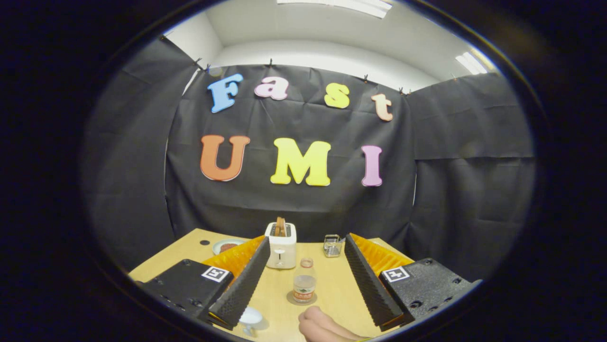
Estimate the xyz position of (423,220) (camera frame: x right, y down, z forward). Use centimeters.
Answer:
(88.9, 38.7, 90.0)

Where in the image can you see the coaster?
(306, 302)

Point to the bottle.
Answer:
(303,281)

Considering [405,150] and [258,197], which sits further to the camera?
[405,150]

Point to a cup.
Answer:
[250,317]

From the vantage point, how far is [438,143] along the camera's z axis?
81.6 centimetres

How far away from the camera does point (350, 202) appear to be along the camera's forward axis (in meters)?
0.906

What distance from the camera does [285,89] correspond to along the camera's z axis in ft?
2.992

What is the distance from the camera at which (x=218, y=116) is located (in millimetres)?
822

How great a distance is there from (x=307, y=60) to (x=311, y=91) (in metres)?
0.484

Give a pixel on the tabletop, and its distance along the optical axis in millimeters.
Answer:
(331, 289), 366 millimeters

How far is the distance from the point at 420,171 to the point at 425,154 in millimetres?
156

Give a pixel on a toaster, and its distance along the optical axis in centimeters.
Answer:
(280, 246), 46.3 centimeters

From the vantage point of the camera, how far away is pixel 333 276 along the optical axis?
0.447 m

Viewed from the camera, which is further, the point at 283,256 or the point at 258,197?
the point at 258,197

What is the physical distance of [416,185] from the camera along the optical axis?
1.019m

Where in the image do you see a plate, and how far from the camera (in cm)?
[217,248], 53.2 cm

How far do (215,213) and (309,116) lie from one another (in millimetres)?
899

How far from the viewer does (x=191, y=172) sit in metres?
0.763

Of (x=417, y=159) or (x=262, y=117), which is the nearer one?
(x=262, y=117)

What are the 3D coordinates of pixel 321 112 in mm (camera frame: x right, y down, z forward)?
(90, -481, 944)

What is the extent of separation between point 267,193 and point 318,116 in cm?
63.6

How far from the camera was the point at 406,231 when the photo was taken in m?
1.024
